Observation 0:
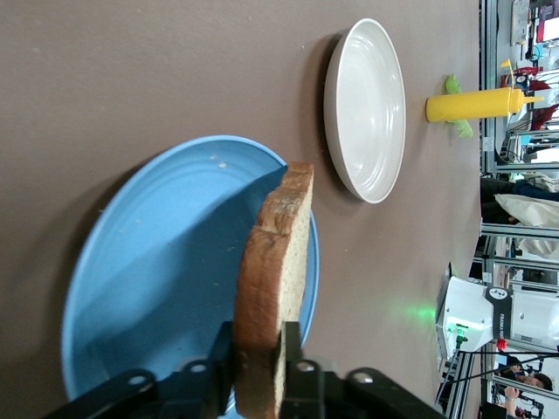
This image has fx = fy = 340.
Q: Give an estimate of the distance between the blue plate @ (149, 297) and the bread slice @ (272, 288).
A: 9.0 centimeters
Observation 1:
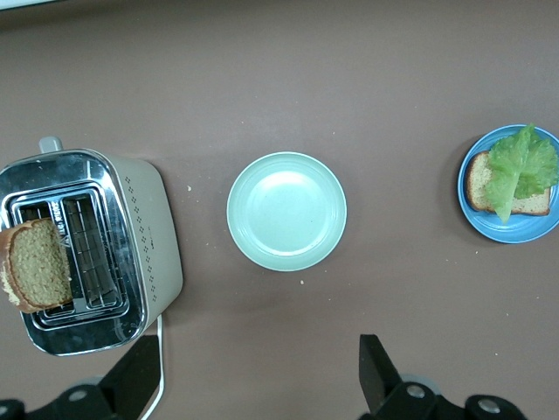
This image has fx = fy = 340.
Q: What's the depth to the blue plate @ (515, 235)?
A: 57.4 centimeters
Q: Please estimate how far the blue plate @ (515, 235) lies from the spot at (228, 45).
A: 58.3 centimeters
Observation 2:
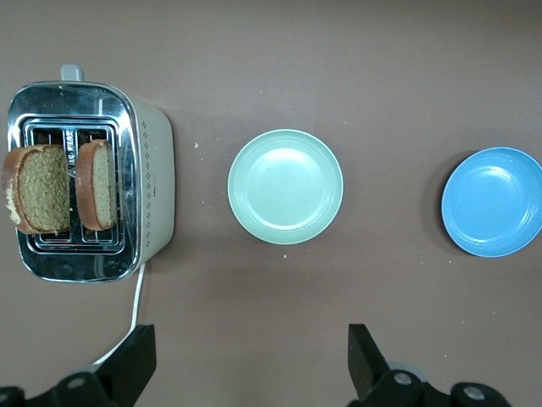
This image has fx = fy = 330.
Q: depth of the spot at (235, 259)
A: 60.2 centimeters
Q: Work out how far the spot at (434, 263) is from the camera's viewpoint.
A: 61.2 centimeters
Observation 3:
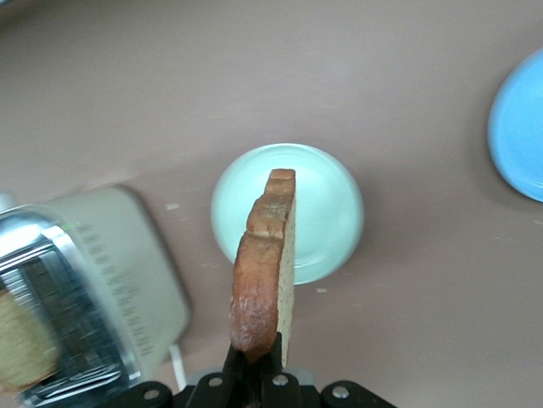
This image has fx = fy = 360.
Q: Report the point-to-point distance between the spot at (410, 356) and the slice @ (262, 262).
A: 49.3 centimeters
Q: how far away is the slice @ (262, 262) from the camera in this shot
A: 14.0 centimeters
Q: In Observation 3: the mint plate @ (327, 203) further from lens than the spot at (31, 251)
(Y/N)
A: Y
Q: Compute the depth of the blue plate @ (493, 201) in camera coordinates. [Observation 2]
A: 58.8 centimeters
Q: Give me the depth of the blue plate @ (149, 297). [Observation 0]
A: 18.4 centimeters
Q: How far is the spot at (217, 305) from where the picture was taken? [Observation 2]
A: 61.3 centimeters
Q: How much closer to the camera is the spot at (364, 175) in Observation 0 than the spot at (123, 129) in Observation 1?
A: 17.0 centimeters
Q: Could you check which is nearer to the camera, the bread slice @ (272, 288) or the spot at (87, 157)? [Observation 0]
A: the bread slice @ (272, 288)
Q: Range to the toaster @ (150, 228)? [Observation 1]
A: 46.6 centimeters
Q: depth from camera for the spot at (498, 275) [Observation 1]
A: 59.5 centimeters
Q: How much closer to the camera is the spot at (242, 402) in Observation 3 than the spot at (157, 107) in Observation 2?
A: 43.3 centimeters
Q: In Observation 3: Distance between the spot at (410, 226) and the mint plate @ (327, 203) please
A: 11.9 centimeters
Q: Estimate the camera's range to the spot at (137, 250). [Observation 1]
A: 41.6 centimeters
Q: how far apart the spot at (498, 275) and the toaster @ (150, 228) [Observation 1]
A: 58.7 centimeters
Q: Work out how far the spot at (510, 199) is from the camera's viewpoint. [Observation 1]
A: 53.1 centimeters
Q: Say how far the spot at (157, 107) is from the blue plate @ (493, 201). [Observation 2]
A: 61.9 centimeters
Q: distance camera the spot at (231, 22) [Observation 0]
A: 23.2 centimeters
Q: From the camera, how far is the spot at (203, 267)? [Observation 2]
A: 60.3 centimeters
